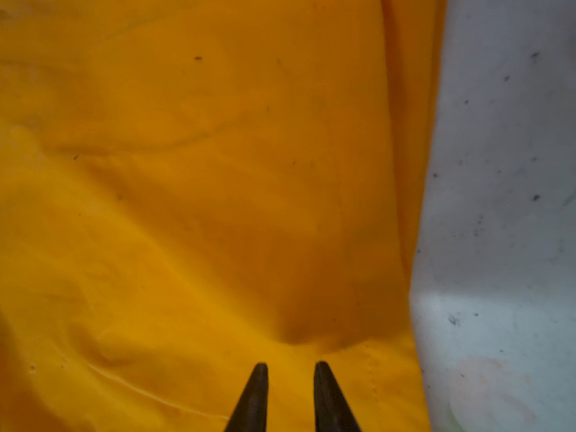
Input: the 3d offset from hand to the cloth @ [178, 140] in hand frame
(Unit: centimeters) Answer in a sentence.
Output: The move is 4.5 cm to the left, 6.9 cm up and 5.1 cm forward.
